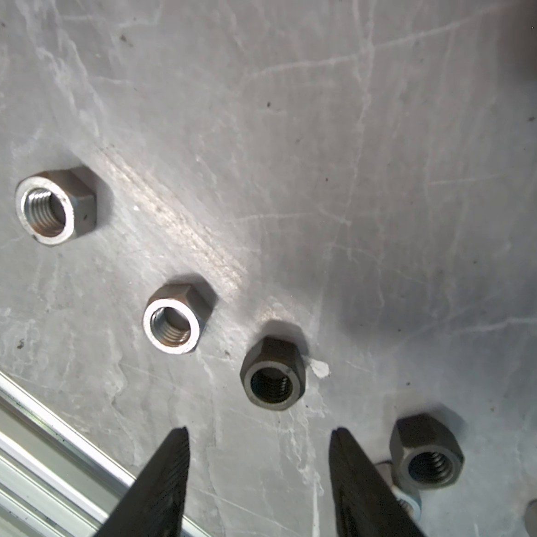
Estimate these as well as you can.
**To carry the black nut at 273,369 over to the silver nut at 178,309, should the arm head toward the right side of the frame?**
No.

**Were this image turned on its side clockwise, would the black nut at 273,369 be shown above or below the silver nut at 178,309?**
Below.

